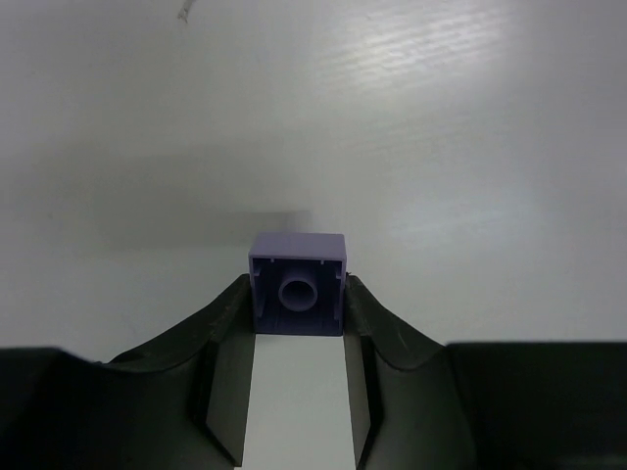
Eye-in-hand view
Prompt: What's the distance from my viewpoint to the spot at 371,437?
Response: About 7 cm.

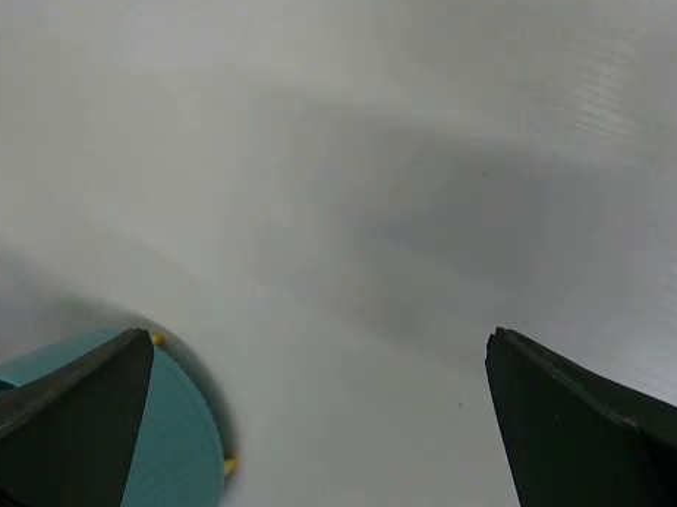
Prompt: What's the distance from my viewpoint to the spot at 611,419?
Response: About 9 cm.

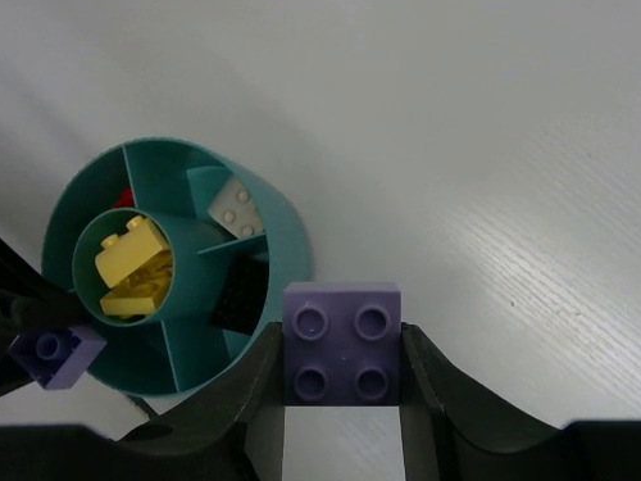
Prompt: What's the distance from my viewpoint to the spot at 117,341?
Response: About 32 cm.

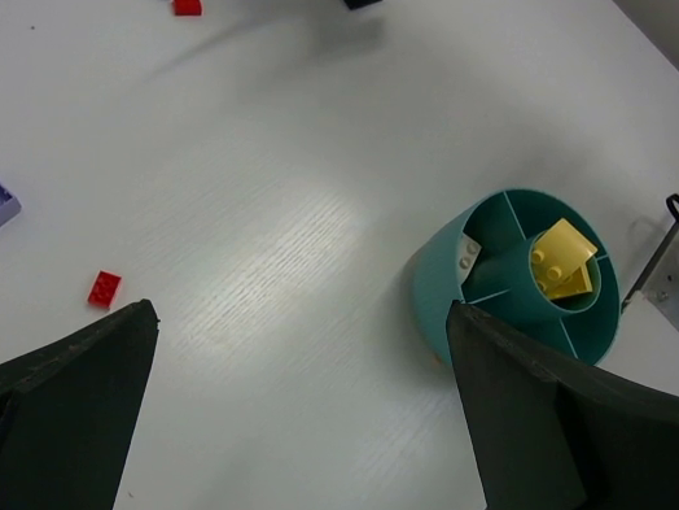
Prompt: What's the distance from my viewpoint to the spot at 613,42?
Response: About 66 cm.

